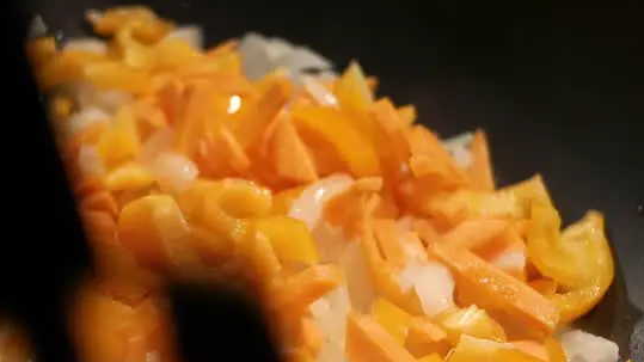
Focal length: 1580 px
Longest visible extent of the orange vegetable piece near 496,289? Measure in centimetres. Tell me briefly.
About 2.8 centimetres.
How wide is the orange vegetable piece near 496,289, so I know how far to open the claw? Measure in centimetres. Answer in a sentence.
That'd be about 0.8 centimetres.
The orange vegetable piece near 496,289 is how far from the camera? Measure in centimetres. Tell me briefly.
Roughly 29.1 centimetres.
